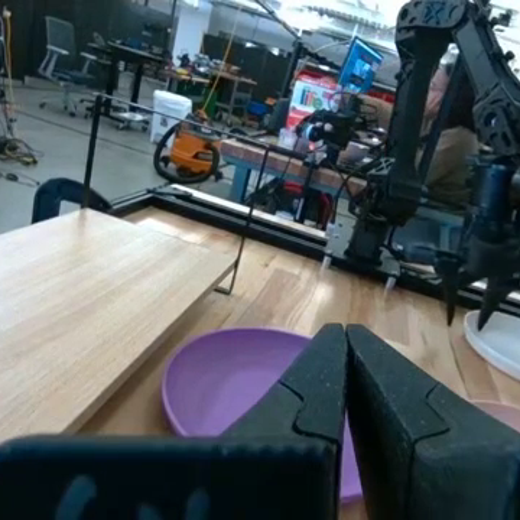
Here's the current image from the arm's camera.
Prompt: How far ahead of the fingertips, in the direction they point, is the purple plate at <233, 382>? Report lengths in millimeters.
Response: 242 millimetres

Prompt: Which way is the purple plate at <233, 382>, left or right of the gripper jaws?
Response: Left

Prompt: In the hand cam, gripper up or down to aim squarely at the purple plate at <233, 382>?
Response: Down

